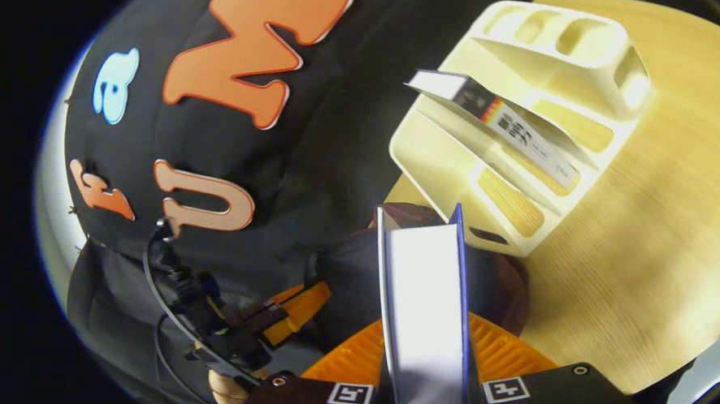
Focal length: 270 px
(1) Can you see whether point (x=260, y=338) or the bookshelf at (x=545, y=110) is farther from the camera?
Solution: The bookshelf at (x=545, y=110)
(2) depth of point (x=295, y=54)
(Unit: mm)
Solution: Roughly 413 millimeters
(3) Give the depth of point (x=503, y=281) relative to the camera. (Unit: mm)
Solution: Roughly 279 millimeters
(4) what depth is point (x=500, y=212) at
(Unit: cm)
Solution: Roughly 37.0 centimeters
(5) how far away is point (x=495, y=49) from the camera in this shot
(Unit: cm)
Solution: Roughly 28.1 centimeters
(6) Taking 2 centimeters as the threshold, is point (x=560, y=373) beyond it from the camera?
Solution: Yes
